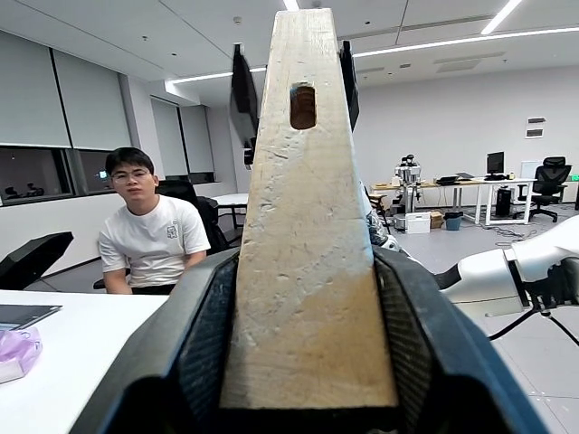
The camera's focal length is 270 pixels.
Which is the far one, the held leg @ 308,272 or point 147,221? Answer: The more distant is point 147,221.
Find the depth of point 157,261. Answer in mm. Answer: The camera is 1316 mm from point 157,261.
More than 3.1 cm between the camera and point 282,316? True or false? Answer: True
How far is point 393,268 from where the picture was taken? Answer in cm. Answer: Estimated at 7.2 cm.
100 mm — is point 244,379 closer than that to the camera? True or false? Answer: True
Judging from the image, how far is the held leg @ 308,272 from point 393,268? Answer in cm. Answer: roughly 2.3 cm
